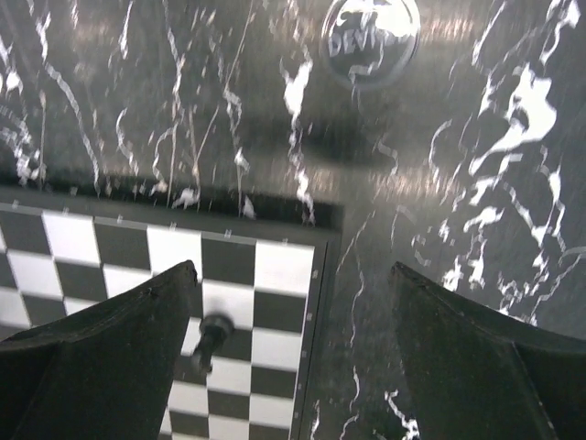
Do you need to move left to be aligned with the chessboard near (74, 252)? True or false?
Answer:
true
